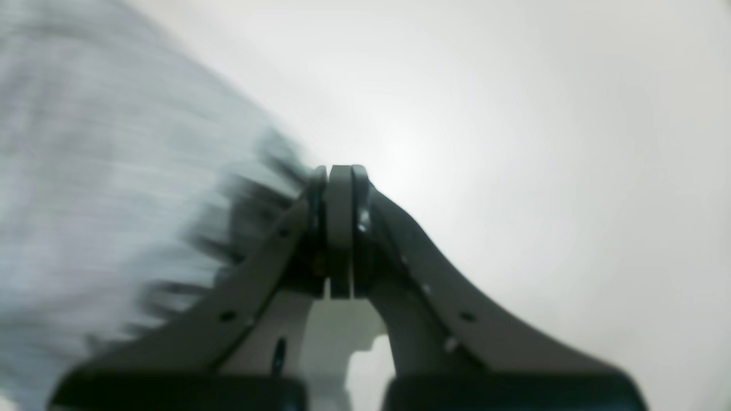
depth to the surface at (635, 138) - 0.17 m
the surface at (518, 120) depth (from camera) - 0.16 m
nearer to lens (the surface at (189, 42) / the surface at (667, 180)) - The surface at (189, 42)
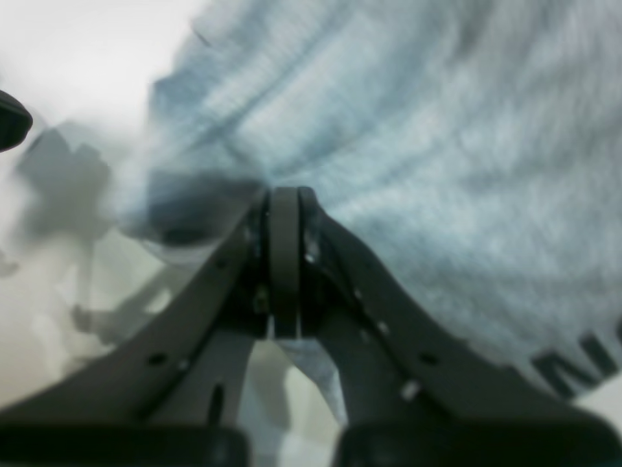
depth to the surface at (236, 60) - 0.15 m
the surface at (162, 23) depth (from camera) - 0.15 m
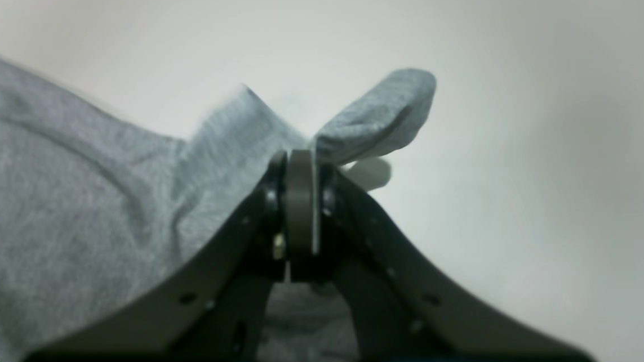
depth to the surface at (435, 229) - 0.18 m
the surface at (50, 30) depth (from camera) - 0.22 m
